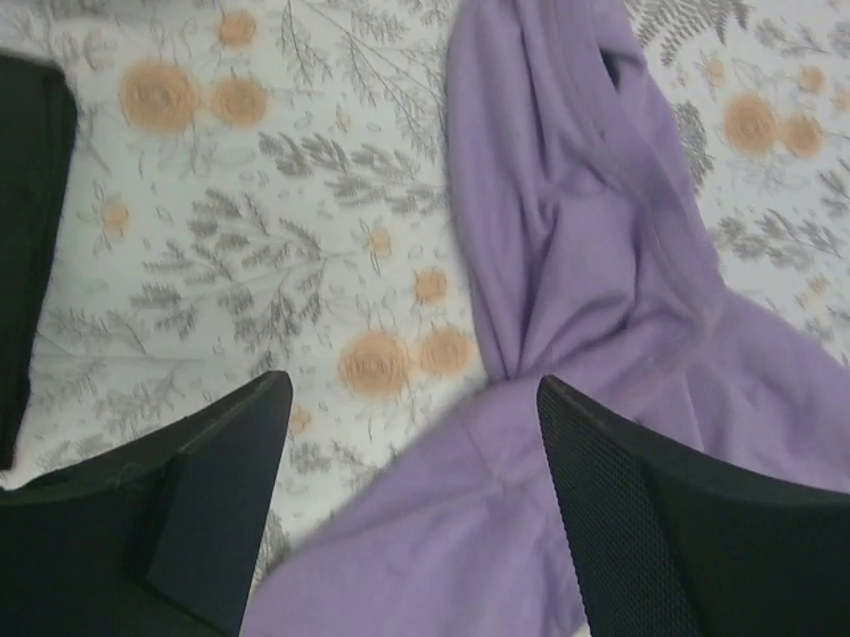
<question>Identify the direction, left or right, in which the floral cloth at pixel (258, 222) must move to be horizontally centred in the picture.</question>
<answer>Right</answer>
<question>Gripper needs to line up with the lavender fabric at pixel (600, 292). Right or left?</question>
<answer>Right</answer>
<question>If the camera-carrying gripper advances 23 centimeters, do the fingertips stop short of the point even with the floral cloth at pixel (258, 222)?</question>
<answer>No</answer>
